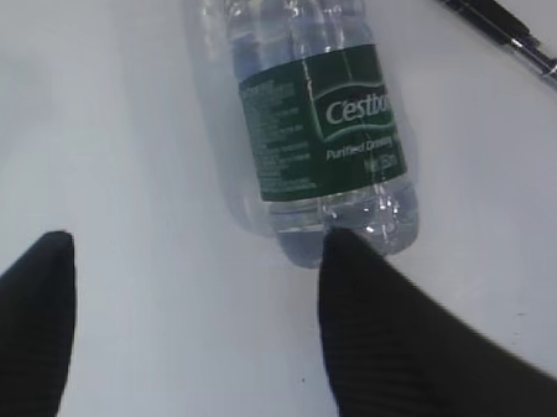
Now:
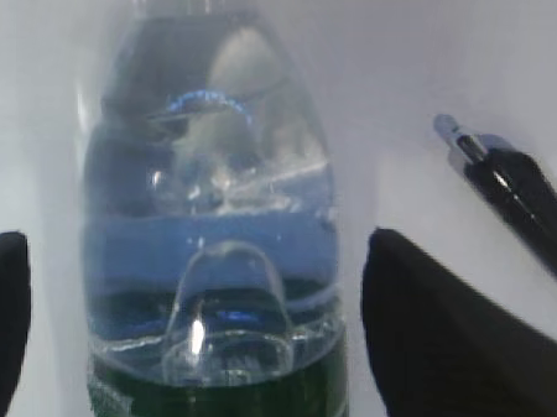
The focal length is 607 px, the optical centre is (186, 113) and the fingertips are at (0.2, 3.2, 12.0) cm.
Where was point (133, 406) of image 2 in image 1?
[274, 83]
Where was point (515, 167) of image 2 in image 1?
out of view
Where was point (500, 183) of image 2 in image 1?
out of view
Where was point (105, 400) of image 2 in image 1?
[257, 92]
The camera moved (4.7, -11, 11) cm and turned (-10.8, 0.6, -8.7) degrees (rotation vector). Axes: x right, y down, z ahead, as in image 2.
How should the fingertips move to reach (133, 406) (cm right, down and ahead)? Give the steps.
Same point in image 1: (274, 83)
Lens distortion: small
Corrected for the turn = (274, 83) rotated by (10.8, -0.6, 8.7) degrees = (282, -20)
Parallax in y = -20 - 406 = -426 px
Pixels from centre = -20 - 113 = -133 px
Depth = (focal length * move down - pixels from centre * move ahead) / parallax = (607 * (-11) - (-133) * 11) / (-426) = (-6677 - (-1463)) / (-426) = -5214 / (-426) = 12.2 cm
Right of the camera = (x - centre x) * depth / focal length = (133 - 186) * 12.2 / 607 = -1.1 cm
Down from the camera = (y - centre y) * depth / focal length = (406 - 113) * 12.2 / 607 = 5.9 cm
Offset = (right, down, depth) - fingertips = (-1.1, 5.9, 12.2) - (0.2, 3.2, 12.0) = (-1.3, 2.7, 0.2) cm
Between the fingers? no
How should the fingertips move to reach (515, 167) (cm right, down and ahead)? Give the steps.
Same point in image 1: out of view, so can't triangulate
Depth ≈ 16.4 cm
Right of the camera = (x - centre x) * depth / focal length = (515 - 186) * 16.4 / 607 = 8.9 cm
Down from the camera = (y - centre y) * depth / focal length = (167 - 113) * 16.4 / 607 = 1.5 cm
Offset = (right, down, depth) - fingertips = (8.9, 1.5, 16.4) - (0.2, 3.2, 12.0) = (8.7, -1.7, 4.4) cm
Between the fingers? no
